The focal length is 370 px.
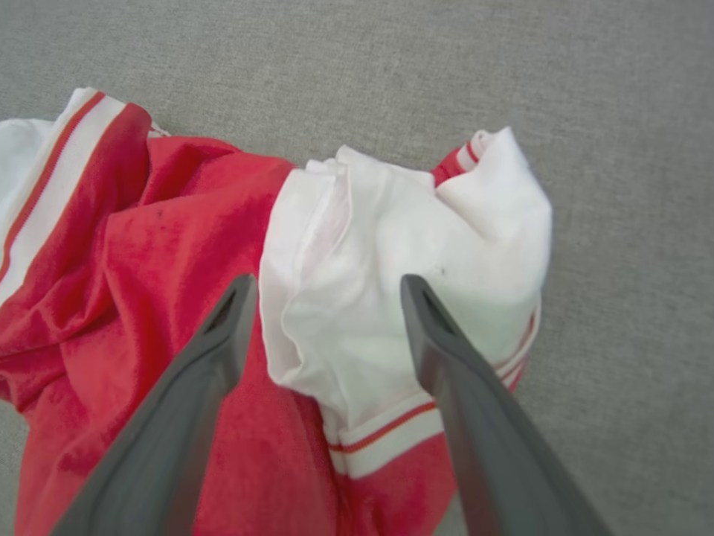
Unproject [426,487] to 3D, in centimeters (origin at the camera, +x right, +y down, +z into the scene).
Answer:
(2.4, 7.7, 12.9)

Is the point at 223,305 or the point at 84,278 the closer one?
the point at 223,305

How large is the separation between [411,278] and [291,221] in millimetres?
41

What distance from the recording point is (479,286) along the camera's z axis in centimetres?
12.0

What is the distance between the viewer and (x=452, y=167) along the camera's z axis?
0.151 m

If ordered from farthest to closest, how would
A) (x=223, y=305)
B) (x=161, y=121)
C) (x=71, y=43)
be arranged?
(x=71, y=43) → (x=161, y=121) → (x=223, y=305)

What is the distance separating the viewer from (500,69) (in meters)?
0.178

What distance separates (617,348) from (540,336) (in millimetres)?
30

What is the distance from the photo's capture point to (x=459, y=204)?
5.36 inches

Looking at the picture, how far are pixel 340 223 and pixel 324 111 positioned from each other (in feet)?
0.306

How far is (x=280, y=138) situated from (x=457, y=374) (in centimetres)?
14.4

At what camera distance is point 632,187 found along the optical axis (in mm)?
161

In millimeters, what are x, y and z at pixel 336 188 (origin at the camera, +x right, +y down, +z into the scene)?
(-7, -25, 115)

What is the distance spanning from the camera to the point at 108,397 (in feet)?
0.418

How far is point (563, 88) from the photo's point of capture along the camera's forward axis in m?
0.174

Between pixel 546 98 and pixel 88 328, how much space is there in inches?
8.96

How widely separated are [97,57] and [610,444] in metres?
0.327

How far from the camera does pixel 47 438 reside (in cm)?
13.3

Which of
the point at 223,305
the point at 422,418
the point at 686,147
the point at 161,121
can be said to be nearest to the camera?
the point at 223,305

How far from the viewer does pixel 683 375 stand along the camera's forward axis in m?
0.146

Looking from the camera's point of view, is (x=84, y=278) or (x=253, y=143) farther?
(x=253, y=143)

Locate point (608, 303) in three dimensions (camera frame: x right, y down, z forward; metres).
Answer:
(0.100, 0.014, 0.152)

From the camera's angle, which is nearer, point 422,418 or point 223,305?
point 223,305
